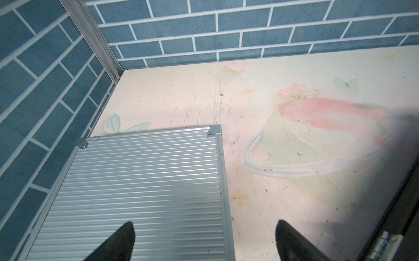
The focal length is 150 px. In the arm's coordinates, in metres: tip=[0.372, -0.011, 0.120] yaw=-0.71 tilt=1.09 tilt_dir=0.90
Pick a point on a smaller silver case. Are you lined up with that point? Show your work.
Smaller silver case: pixel (140, 185)
Going straight down, the gripper lands at: (214, 230)
Gap right in the image: about -0.107 m
Gap up in the image: about 0.054 m
Image right, in the arm's axes = (cos(yaw), sin(yaw)) = (cos(-0.71), sin(-0.71)) = (0.758, -0.652)
Image up, in the arm's axes = (-sin(yaw), cos(yaw)) = (0.652, 0.758)
Move = gap right * image right + gap up * image up = -0.107 * (0.758, -0.652) + 0.054 * (0.652, 0.758) = (-0.046, 0.111) m
Target = tip + move = (0.372, -0.011) + (-0.046, 0.111) = (0.326, 0.100) m
Distance to move = sqrt((-0.046)^2 + 0.111^2) = 0.120 m
Lined up (within 0.02 m)? 0.120 >= 0.02, so no
